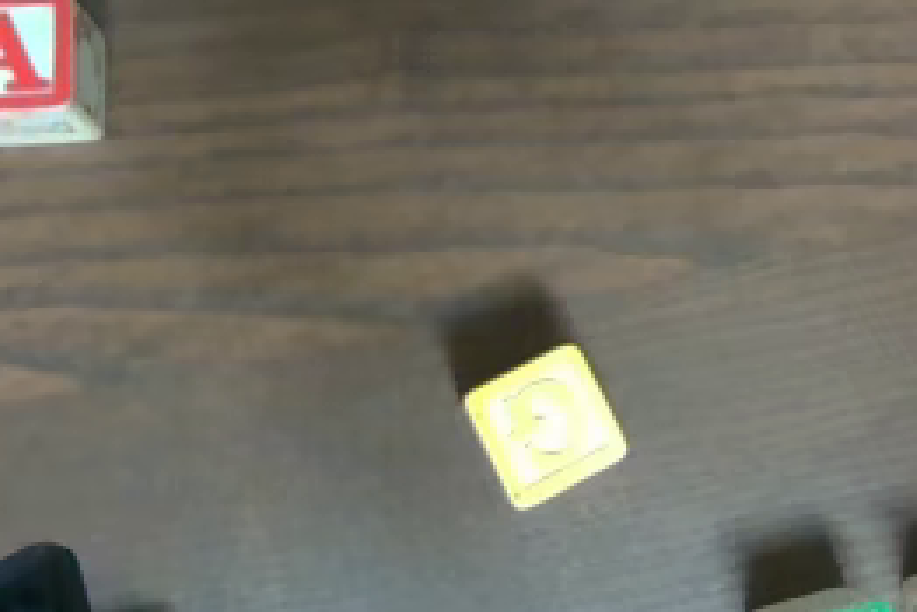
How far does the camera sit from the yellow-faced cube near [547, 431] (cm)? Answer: 27.0
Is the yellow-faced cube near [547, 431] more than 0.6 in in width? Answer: Yes.
